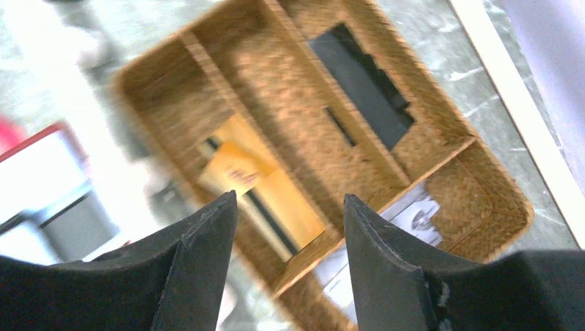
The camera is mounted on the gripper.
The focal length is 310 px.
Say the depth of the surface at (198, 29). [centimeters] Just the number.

30.1

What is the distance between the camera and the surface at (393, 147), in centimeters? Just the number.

35.5

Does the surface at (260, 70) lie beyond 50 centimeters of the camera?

no

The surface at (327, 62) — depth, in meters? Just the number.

0.355

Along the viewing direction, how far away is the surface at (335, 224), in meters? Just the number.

0.344

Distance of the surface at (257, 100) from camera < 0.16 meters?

no

